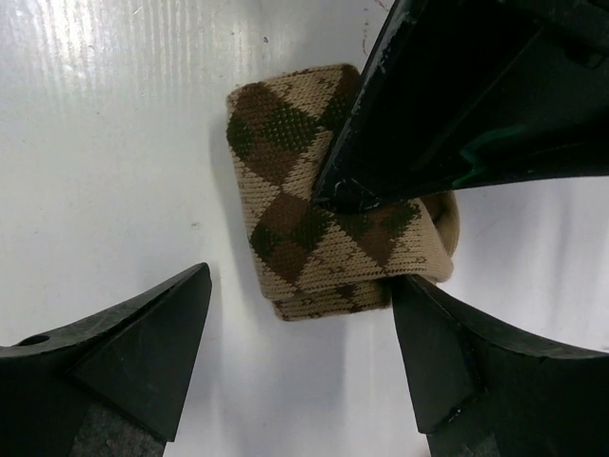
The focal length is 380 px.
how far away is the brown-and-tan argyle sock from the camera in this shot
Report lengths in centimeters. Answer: It's roughly 13.1 cm from the lens.
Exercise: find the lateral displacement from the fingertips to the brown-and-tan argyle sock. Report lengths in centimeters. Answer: 0.9 cm right, more or less.
